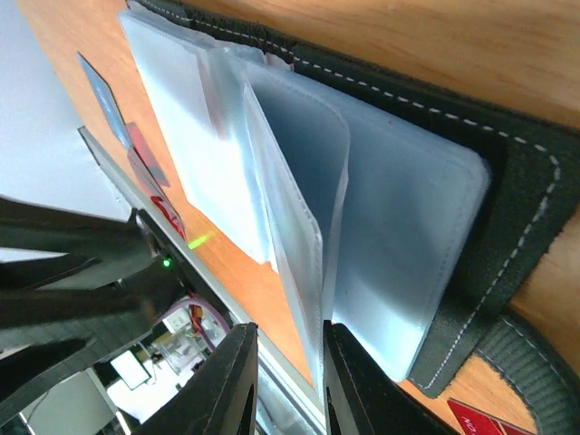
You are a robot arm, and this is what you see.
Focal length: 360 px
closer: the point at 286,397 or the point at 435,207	point at 435,207
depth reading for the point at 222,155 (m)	0.12
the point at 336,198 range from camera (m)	0.09
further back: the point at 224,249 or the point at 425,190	point at 224,249
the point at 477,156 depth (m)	0.06
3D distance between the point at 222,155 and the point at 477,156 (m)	0.09
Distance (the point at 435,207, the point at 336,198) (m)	0.03
